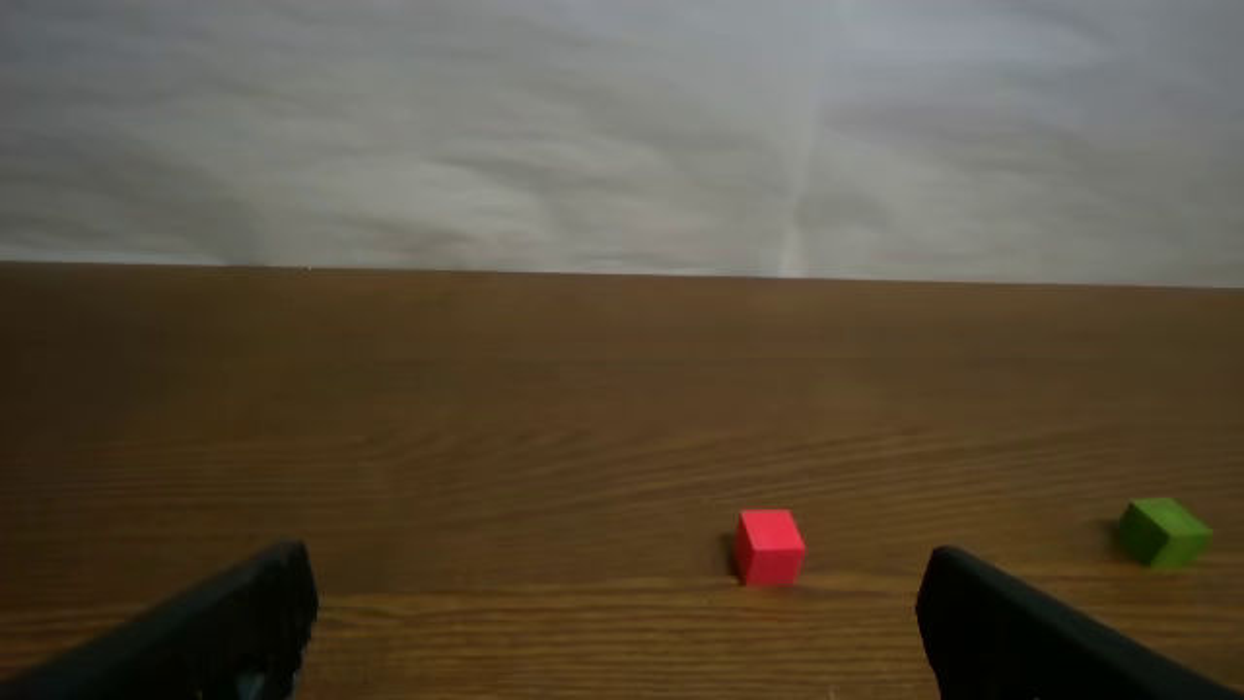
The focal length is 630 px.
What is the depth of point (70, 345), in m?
0.473
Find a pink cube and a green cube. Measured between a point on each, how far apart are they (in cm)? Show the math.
Pink cube: at (770, 549), depth ≈ 30.6 cm
Green cube: at (1163, 533), depth ≈ 33.5 cm
Difference in the image plane ≈ 21.9 cm
Depth difference = 33.5 - 30.6 = 2.9 cm
Distance = sqrt(difference in the image plane^2 + depth difference^2) = sqrt(21.9^2 + 2.9^2) = 22.1 cm
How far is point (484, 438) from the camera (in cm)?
40.7
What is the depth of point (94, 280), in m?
0.569
